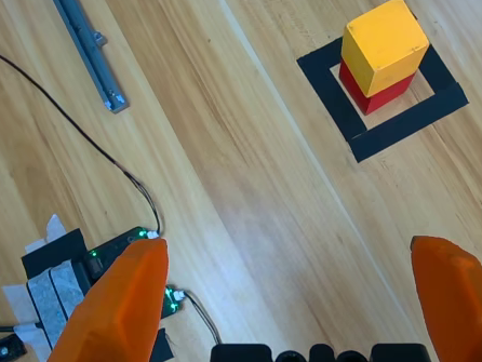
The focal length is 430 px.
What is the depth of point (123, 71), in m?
0.364
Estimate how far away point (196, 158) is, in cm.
35.2
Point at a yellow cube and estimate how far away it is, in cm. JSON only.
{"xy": [385, 41], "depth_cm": 26.8}
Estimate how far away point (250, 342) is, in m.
0.334
